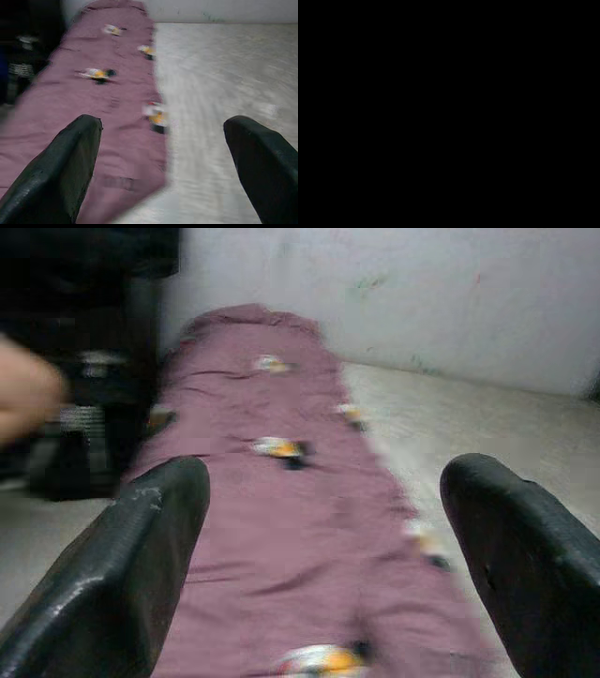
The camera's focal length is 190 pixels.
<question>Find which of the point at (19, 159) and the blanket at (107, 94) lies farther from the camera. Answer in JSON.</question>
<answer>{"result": "blanket at (107, 94)"}</answer>
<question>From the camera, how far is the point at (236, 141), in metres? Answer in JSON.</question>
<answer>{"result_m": 0.093}</answer>
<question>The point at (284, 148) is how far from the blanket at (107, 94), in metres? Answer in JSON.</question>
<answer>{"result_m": 0.644}</answer>
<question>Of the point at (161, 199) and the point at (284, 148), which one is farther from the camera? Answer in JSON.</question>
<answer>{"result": "point at (161, 199)"}</answer>
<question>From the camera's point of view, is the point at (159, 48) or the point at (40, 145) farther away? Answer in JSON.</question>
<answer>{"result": "point at (159, 48)"}</answer>
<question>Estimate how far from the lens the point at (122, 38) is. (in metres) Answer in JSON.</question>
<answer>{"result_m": 1.020}</answer>
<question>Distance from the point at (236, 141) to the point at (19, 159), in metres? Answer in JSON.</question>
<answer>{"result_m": 0.541}</answer>
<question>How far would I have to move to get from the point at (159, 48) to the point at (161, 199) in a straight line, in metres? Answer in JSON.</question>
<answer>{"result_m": 0.783}</answer>
